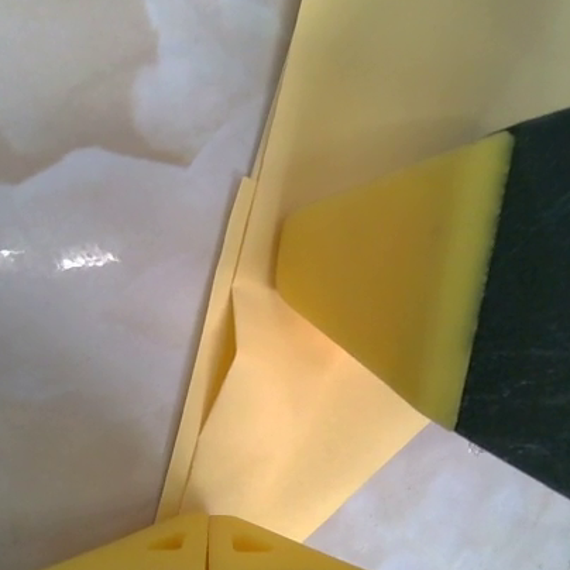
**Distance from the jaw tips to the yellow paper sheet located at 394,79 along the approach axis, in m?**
0.050 m.

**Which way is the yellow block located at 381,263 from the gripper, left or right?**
Right.

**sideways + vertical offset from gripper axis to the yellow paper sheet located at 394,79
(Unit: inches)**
Right 1.4 in and up 2.8 in.

